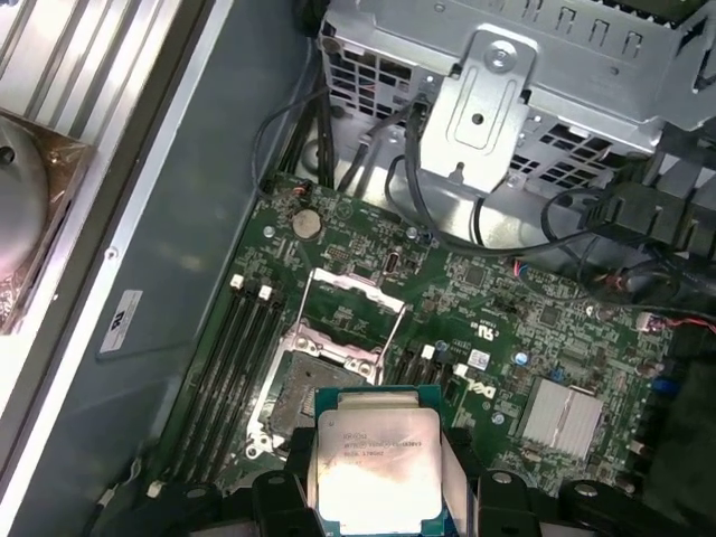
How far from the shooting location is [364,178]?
331mm

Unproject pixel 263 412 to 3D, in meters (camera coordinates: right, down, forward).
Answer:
(-0.063, 0.095, 0.304)

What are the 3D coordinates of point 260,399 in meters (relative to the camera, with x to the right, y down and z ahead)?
(-0.065, 0.087, 0.304)

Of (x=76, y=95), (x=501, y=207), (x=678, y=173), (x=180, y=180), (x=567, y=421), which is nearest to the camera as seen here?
(x=180, y=180)

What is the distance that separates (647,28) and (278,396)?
1.013 ft

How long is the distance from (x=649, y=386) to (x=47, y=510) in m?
0.362

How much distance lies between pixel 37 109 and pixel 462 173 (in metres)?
0.339

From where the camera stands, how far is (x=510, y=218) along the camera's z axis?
326 millimetres

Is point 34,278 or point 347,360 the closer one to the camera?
point 347,360

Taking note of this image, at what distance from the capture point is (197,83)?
16.9 cm

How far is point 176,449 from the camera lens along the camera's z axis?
0.995ft

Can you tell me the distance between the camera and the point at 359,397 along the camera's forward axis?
0.160 meters

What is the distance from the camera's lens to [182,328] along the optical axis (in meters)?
0.277

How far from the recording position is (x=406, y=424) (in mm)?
153

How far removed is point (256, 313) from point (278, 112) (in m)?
0.134

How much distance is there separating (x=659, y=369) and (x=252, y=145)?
0.304 m

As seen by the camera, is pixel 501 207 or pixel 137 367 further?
pixel 501 207

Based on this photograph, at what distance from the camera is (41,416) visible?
161mm

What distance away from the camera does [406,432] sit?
0.153 m

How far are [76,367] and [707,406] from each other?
32.1cm

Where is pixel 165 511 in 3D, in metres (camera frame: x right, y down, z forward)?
(-0.043, 0.054, 0.099)

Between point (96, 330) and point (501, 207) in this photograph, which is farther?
point (501, 207)

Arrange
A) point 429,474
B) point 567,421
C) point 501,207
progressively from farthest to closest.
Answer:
point 501,207, point 567,421, point 429,474
